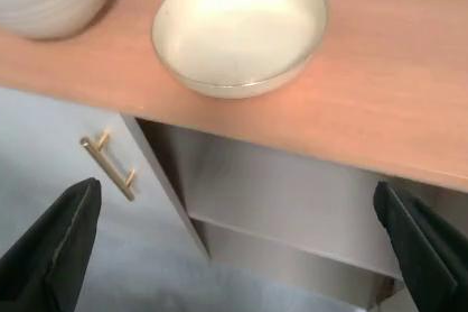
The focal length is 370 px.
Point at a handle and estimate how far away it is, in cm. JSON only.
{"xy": [94, 148], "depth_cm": 42.5}
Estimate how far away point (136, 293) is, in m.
1.042
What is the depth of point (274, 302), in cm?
97.8
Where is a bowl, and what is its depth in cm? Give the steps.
Pixel: (233, 44)
Endpoints: (155, 48), (315, 48)
Size in pixels = 315 - 155 = 160 px
Actual size ≈ 13.1 cm
Distance = focal length * actual size / size in pixels = 370 * 13.1 / 160 = 30.3 cm
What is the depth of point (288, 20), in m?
0.326
